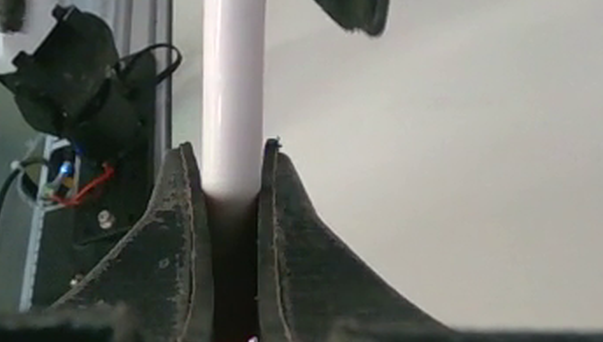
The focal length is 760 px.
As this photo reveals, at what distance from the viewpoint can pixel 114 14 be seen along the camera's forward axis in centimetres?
77.9

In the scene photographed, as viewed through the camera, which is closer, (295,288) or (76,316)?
(76,316)

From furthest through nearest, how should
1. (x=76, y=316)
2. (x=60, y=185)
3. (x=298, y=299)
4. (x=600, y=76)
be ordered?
(x=60, y=185), (x=600, y=76), (x=298, y=299), (x=76, y=316)

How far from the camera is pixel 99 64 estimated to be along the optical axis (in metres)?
0.58

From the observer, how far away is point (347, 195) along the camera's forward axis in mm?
560

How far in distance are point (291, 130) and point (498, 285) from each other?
0.21 m

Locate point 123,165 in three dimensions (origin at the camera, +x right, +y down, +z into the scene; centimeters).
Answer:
(-15.3, -0.5, 64.4)

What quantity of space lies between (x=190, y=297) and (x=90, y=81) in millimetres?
521

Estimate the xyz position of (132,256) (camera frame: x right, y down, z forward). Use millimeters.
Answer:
(-21, 10, 93)

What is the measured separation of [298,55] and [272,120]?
2.71 inches

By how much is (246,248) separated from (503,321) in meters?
0.41

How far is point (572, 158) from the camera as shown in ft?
1.69

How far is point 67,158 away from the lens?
2.213 feet

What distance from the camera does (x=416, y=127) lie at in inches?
22.53

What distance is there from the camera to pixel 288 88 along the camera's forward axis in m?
0.64

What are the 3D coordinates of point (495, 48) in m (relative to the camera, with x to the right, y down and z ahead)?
(0.147, -0.095, 0.584)

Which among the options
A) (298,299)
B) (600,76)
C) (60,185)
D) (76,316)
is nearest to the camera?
(76,316)

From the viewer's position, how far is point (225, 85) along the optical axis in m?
0.12

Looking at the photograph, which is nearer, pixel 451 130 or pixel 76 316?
pixel 76 316

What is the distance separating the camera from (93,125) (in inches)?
24.11

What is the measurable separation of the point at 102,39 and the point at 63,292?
0.661ft

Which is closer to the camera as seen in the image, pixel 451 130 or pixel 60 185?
pixel 451 130

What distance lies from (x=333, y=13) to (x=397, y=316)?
0.280 feet
